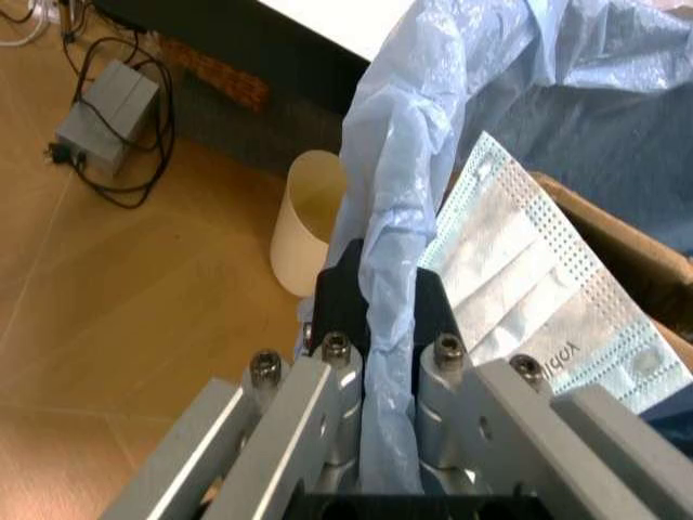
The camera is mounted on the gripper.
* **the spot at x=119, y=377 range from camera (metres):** 0.732
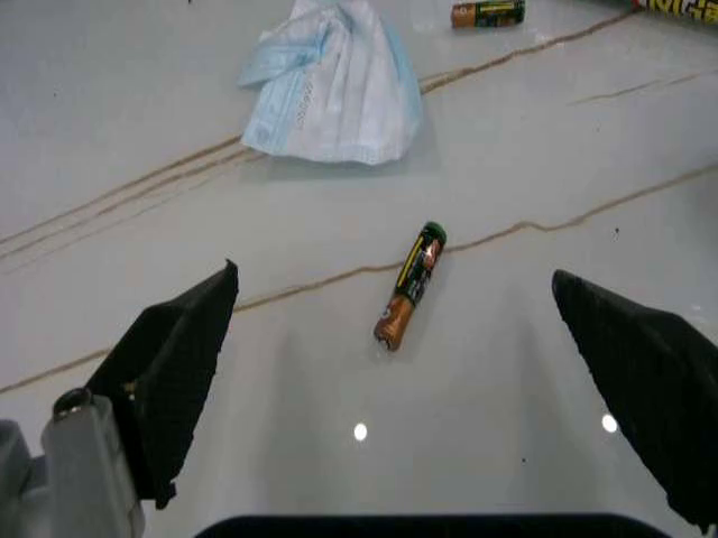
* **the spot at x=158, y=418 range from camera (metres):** 0.075
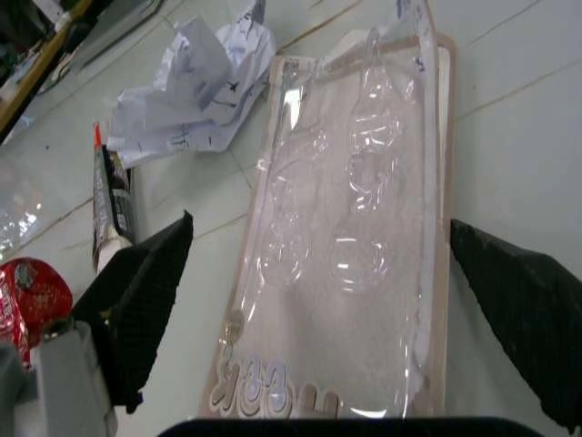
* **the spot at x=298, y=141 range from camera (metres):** 0.173
